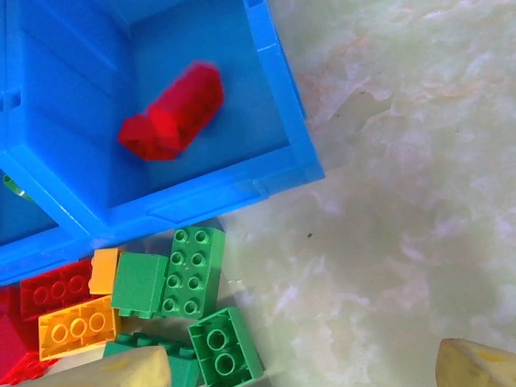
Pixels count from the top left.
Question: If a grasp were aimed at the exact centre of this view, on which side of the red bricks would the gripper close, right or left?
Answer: Right

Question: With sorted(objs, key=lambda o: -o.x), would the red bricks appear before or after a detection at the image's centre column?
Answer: After

